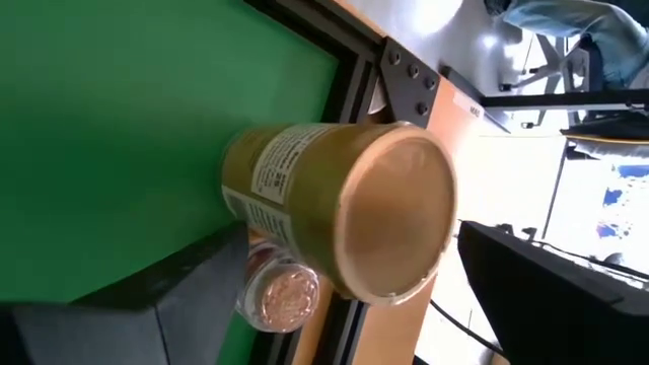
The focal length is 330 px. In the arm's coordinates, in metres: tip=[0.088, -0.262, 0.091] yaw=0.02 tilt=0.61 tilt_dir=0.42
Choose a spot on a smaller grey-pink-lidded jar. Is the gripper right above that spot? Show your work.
Smaller grey-pink-lidded jar: pixel (287, 296)
Spot straight below the gripper: (355, 237)
Gap right in the picture: about -0.006 m
Gap up in the picture: about -0.037 m
Picture right, in the arm's axes = (cos(yaw), sin(yaw)) = (cos(0.02), sin(0.02)) = (1.000, 0.020)
Picture up, in the arm's axes = (-sin(yaw), cos(yaw)) = (-0.020, 1.000)
Move = gap right * picture right + gap up * picture up = -0.006 * (1.000, 0.020) + (-0.037) * (-0.020, 1.000) = (-0.005, -0.037) m
New position = tip + move = (0.088, -0.262) + (-0.005, -0.037) = (0.083, -0.299) m
Distance to move = sqrt((-0.005)^2 + (-0.037)^2) = 0.037 m
Lined up (within 0.02 m)? 0.037 >= 0.02, so no
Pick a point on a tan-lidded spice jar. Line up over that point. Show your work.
Tan-lidded spice jar: pixel (390, 218)
Spot straight below the gripper: (355, 237)
Gap right in the picture: about 0.004 m
Gap up in the picture: about 0.008 m
Picture right, in the arm's axes = (cos(yaw), sin(yaw)) = (cos(0.02), sin(0.02)) = (1.000, 0.020)
Picture up, in the arm's axes = (-sin(yaw), cos(yaw)) = (-0.020, 1.000)
Move = gap right * picture right + gap up * picture up = 0.004 * (1.000, 0.020) + 0.008 * (-0.020, 1.000) = (0.004, 0.008) m
New position = tip + move = (0.088, -0.262) + (0.004, 0.008) = (0.092, -0.254) m
Distance to move = sqrt(0.004^2 + 0.008^2) = 0.009 m
Lined up before moving (within 0.02 m)? 0.009 < 0.02, so yes
